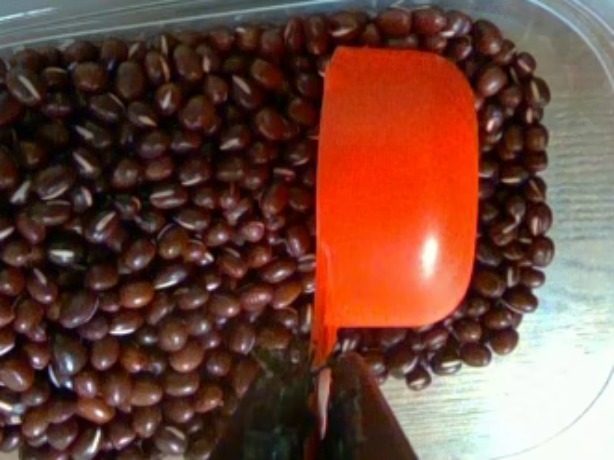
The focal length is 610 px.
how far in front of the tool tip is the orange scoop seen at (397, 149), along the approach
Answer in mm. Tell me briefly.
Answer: The approach-axis offset between the TCP and the orange scoop seen at (397, 149) is 29 millimetres.
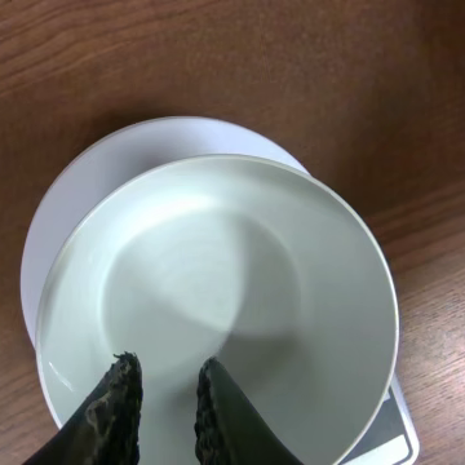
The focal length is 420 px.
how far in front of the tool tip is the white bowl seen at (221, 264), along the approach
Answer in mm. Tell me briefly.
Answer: The approach-axis offset between the TCP and the white bowl seen at (221, 264) is 87 millimetres.
